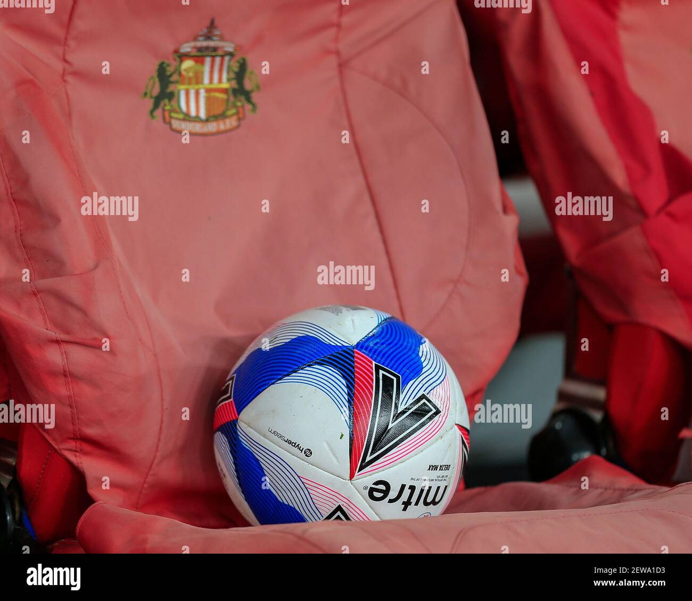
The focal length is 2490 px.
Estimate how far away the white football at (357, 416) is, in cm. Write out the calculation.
Edge pixels: (213, 414), (468, 414)
True size ≈ 23.7 cm
Apparent size = 468 − 213 = 255 px
Depth = focal length × true size ÷ apparent size = 2490 × 23.7 ÷ 255 = 231.4 cm
